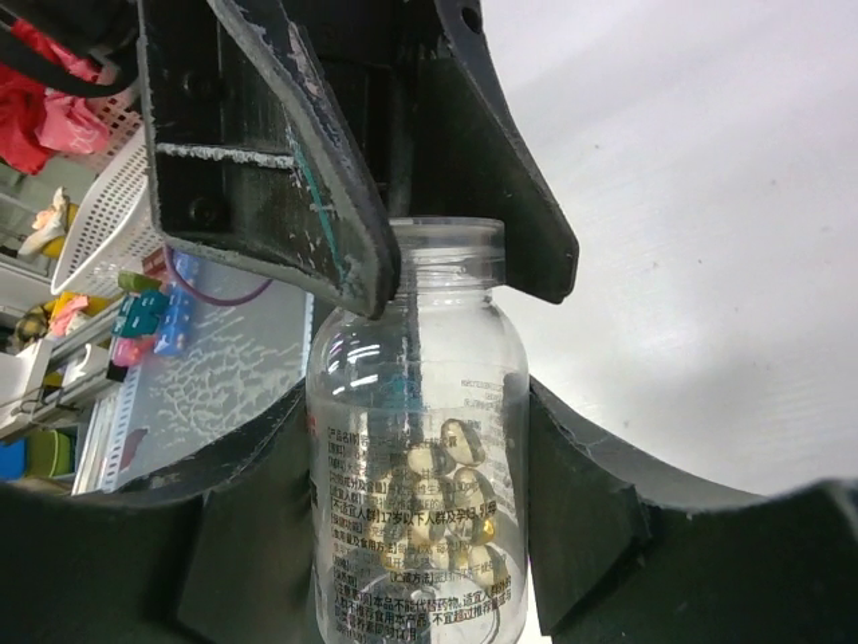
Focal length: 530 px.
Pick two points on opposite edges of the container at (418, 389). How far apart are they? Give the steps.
Physical size ≈ 4.6 cm
Edges: (310, 431), (526, 431)
Apparent size = 526 − 310 = 216 px
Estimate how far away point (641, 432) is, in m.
0.306
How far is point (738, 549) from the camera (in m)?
0.047
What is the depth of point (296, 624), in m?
0.106
